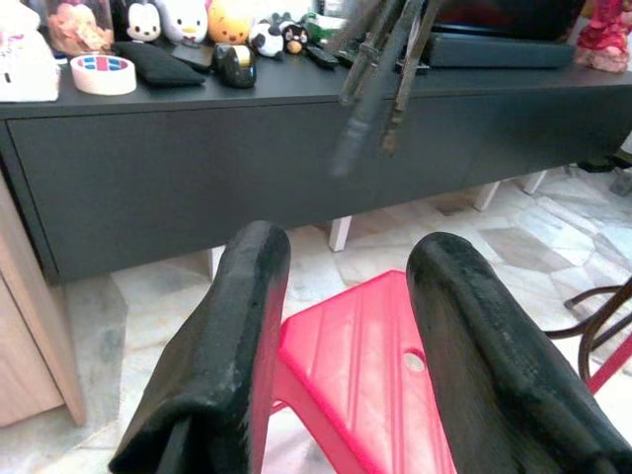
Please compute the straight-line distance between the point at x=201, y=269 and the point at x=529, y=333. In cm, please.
113 cm
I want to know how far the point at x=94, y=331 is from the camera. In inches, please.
36 in
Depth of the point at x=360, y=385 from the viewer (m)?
0.44 m
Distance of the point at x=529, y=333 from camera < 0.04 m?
No
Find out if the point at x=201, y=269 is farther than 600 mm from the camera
Yes
